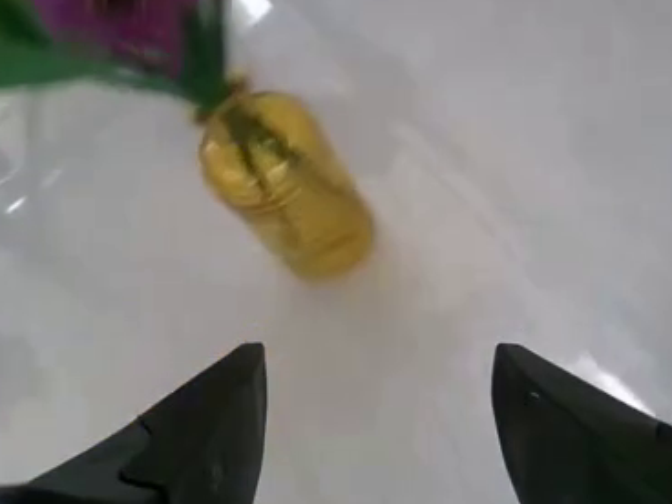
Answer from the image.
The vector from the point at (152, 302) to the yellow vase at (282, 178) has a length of 16.5 centimeters.
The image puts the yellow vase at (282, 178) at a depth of 27.8 centimeters.
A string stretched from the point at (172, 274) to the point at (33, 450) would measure 14.2 centimeters.
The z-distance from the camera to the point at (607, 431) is 7.1 centimeters.
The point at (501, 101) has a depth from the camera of 35.8 centimeters.
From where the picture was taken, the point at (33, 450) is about 37.0 centimeters away.
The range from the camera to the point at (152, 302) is 39.2 centimeters.
